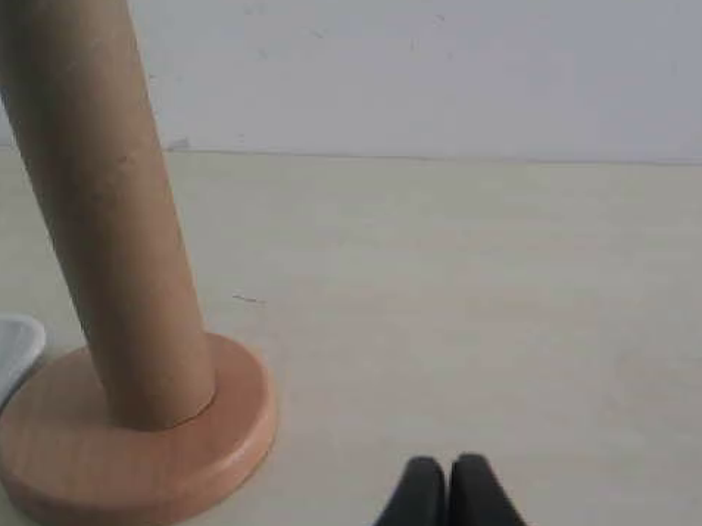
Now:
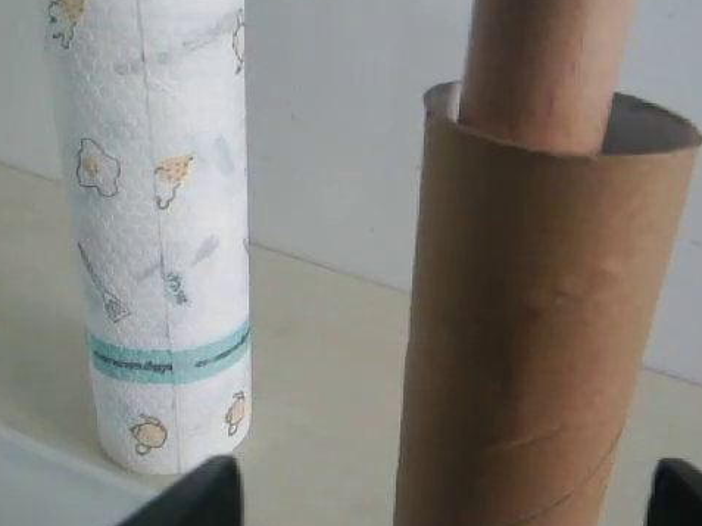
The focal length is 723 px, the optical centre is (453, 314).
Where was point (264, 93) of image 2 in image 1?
out of view
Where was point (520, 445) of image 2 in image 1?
[41, 11]
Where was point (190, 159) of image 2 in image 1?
out of view
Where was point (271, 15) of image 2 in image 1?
out of view
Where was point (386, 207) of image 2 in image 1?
hidden
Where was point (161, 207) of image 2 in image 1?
out of view
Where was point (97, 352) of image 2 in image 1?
out of view
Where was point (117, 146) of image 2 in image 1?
out of view
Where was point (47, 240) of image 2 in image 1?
out of view
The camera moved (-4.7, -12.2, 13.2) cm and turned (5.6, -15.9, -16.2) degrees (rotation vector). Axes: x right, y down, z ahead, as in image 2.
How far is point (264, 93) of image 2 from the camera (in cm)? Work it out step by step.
Same point in image 1: out of view, so can't triangulate
Depth ≈ 56.5 cm
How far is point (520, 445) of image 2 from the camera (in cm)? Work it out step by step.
Same point in image 1: (41, 11)
Lens distortion: small
With the camera's turn undone = (41, 11) rotated by (-5.6, 15.9, 16.2) degrees = (359, 51)
Disparity in y = 51 − 445 = -394 px
Pixels from centre = 51 − 314 = -263 px
Depth = (focal length × move down − pixels from centre × move ahead) / disparity = (723 × (-12.2) − (-263) × 13.2) / (-394) = (-8820.6 − (-3471.6)) / (-394) = -5349 / (-394) = 13.6 cm
